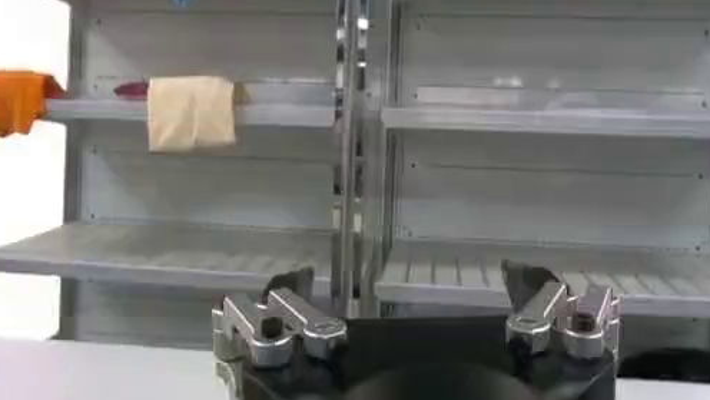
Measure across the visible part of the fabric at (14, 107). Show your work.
Actual size ~ 13.7 cm
Edges: (14, 70), (14, 132)
Size in pixels = 132 - 70 = 62 px
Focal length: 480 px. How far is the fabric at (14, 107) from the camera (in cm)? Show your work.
Depth = focal length * actual size / size in pixels = 480 * 13.7 / 62 = 106.1 cm
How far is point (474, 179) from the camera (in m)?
1.329
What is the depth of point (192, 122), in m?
1.011
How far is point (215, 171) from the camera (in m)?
1.401
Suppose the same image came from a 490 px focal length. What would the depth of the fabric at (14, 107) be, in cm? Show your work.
Depth = focal length * actual size / size in pixels = 490 * 13.7 / 62 = 108.3 cm
